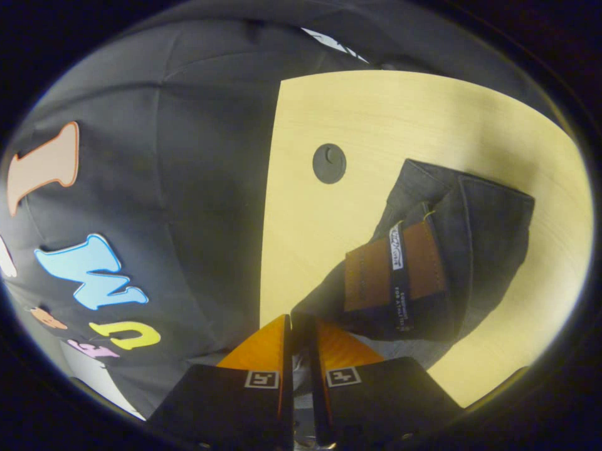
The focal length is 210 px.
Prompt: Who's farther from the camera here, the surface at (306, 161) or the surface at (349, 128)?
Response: the surface at (306, 161)

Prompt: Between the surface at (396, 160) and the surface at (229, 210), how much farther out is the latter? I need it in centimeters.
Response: approx. 30.6cm

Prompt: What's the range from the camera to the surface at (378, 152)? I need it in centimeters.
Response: approx. 19.9cm

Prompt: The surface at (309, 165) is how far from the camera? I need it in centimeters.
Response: approx. 28.2cm

